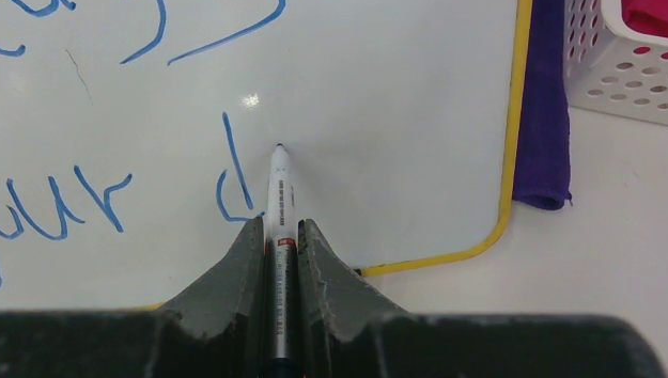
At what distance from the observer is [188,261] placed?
25.4 cm

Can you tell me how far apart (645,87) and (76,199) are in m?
0.344

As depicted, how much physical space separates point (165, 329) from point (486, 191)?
0.249 metres

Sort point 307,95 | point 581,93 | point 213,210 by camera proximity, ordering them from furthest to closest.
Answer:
point 581,93 → point 213,210 → point 307,95

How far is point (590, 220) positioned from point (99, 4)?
0.309 metres

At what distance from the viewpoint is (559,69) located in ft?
1.116

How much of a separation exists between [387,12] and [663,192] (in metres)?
0.240

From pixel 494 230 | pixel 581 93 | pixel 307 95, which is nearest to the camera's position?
pixel 307 95

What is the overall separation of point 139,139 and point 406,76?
0.131 m

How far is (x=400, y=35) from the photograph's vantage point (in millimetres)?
211

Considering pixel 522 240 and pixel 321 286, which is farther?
pixel 522 240

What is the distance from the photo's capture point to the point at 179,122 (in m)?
0.211

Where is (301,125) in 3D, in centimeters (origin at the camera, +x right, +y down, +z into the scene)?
(-1.6, -3.1, 22.5)

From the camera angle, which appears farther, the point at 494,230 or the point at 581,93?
the point at 581,93

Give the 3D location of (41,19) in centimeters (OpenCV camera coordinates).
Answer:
(-12.0, -7.0, 17.6)

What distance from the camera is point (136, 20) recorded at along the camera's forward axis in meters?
0.184

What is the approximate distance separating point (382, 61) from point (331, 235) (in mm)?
101

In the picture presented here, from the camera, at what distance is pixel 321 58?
0.209 metres

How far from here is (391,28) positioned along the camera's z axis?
0.208m

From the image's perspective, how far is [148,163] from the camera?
0.219 metres

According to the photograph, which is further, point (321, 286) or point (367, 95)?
point (367, 95)

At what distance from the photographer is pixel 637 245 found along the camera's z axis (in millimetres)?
311

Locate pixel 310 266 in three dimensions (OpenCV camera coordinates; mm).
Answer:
(-5, 17, 102)
